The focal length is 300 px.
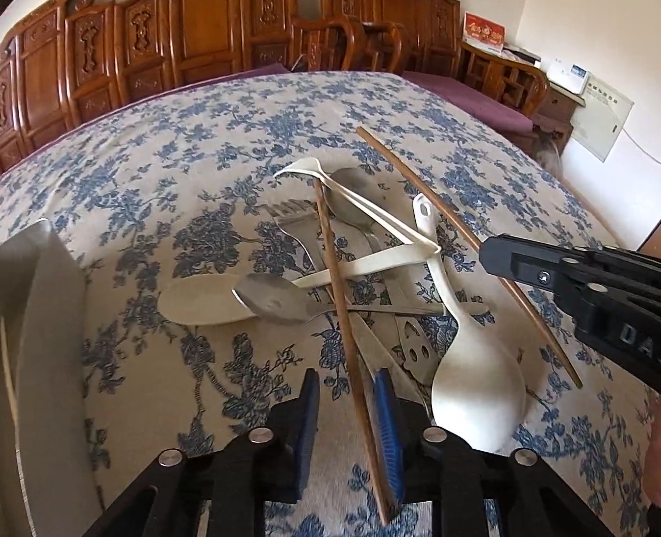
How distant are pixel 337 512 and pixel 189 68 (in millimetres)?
1276

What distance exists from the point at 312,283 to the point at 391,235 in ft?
0.237

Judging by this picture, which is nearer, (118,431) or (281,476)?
(281,476)

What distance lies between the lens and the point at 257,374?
0.137 m

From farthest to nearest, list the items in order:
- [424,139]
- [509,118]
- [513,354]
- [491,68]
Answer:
[491,68] → [509,118] → [424,139] → [513,354]

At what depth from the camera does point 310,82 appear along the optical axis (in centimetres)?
46.8

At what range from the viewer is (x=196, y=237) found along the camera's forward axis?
0.636 feet

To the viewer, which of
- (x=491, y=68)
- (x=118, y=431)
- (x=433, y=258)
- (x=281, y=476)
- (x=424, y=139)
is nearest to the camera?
(x=281, y=476)

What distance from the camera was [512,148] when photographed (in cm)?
36.6

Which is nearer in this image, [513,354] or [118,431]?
[118,431]

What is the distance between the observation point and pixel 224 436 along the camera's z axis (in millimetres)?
115

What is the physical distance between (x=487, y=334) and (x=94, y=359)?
8.63 inches

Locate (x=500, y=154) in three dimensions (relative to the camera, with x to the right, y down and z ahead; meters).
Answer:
(0.222, -0.159, 0.337)

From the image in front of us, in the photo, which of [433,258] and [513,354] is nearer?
[513,354]

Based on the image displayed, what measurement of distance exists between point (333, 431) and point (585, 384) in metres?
0.168

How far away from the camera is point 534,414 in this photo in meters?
0.124

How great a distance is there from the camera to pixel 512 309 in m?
0.171

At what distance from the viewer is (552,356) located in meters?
0.148

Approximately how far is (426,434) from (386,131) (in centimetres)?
33.4

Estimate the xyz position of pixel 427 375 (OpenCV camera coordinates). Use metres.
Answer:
(0.049, 0.053, 0.139)

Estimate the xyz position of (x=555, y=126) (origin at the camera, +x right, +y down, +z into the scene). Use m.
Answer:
(1.142, -0.788, 1.118)

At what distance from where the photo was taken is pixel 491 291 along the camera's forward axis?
0.179m

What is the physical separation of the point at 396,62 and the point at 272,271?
2.403 feet
